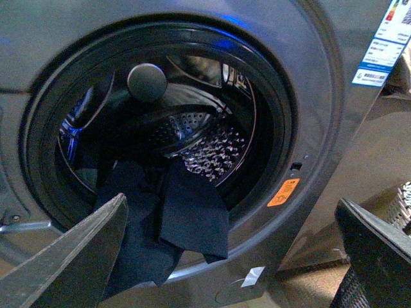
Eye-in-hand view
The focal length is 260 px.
In the gripper's own frame, the clothes at column 186, row 214's up/down displacement from the approach line is 23.3 centimetres down.
The gripper's remaining advance to be level with the clothes at column 186, row 214 is 24.8 centimetres.
Measured sideways from the fingers, the position of the clothes at column 186, row 214 is 4.1 centimetres left.
